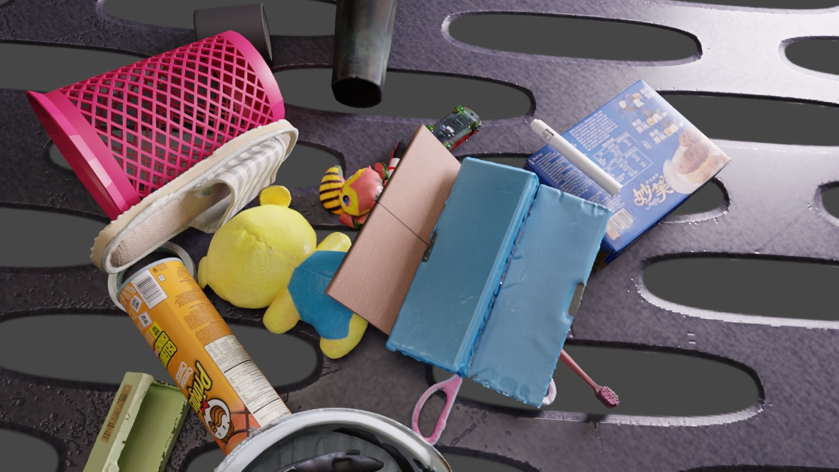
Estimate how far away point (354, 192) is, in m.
0.70
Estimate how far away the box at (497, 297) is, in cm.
63.2
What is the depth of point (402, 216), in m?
0.66
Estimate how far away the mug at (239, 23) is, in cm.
81.8
